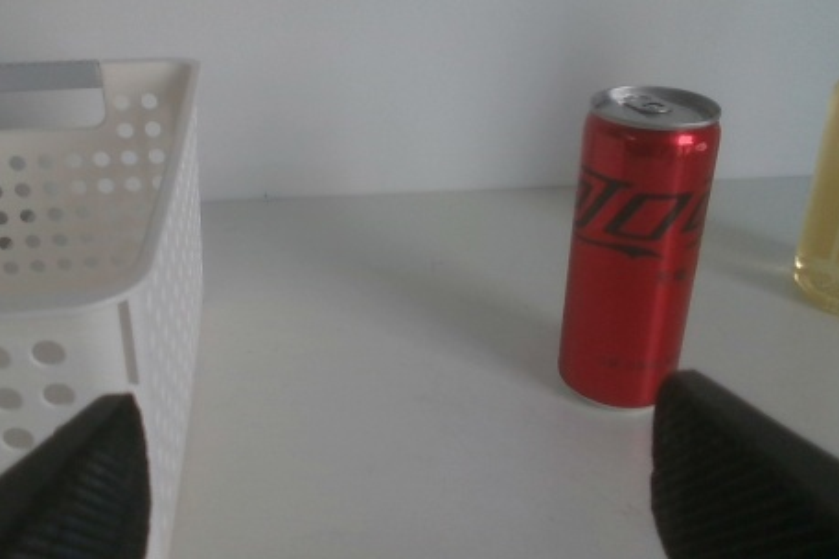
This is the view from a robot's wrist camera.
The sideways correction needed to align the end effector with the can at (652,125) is 10.4 cm to the right.
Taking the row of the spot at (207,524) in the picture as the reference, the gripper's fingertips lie above it.
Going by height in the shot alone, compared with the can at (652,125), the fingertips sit lower.
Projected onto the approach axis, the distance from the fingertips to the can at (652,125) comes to 22.2 cm.
